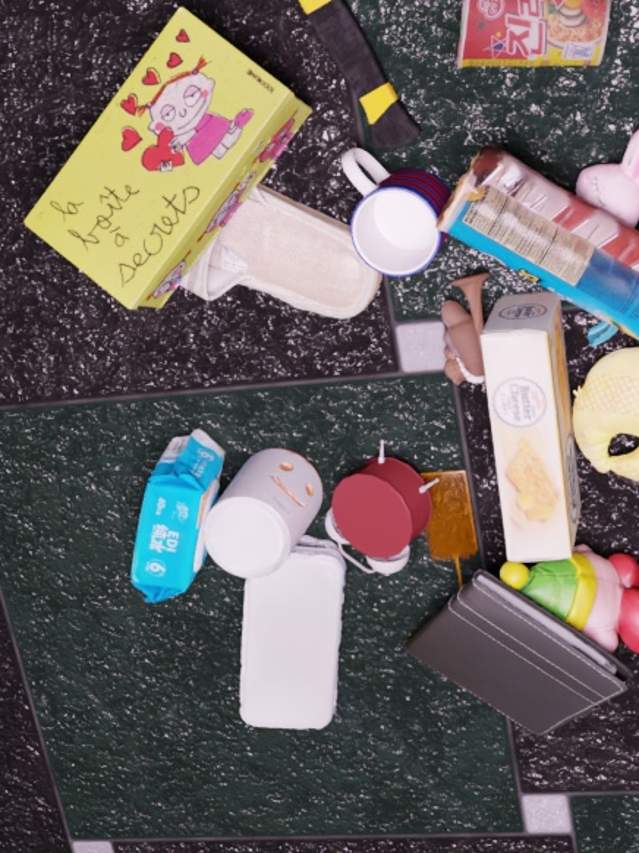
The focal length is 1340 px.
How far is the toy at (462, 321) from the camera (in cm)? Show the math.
Opposite edges: (465, 276), (462, 382)
Real span: about 9.2 cm
Span in pixels = sqrt((465 - 462)^2 + (382 - 276)^2) = 106 px
Distance = focal length * real span / span in pixels = 1340 * 9.2 / 106 = 116.3 cm
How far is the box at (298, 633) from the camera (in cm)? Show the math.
Opposite edges: (303, 535), (291, 729)
Real span: about 18.6 cm
Span in pixels = sqrt((303 - 291)^2 + (729 - 535)^2) = 194 px
Distance = focal length * real span / span in pixels = 1340 * 18.6 / 194 = 128.5 cm
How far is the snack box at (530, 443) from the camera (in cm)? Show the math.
Opposite edges: (518, 294), (543, 561)
Real span: about 22.8 cm
Span in pixels = sqrt((543 - 518)^2 + (561 - 294)^2) = 268 px
Distance = focal length * real span / span in pixels = 1340 * 22.8 / 268 = 114.0 cm
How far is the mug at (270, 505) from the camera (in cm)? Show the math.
Opposite edges: (303, 456), (222, 569)
Real span: about 12.5 cm
Span in pixels = sqrt((303 - 222)^2 + (569 - 456)^2) = 139 px
Distance = focal length * real span / span in pixels = 1340 * 12.5 / 139 = 120.5 cm
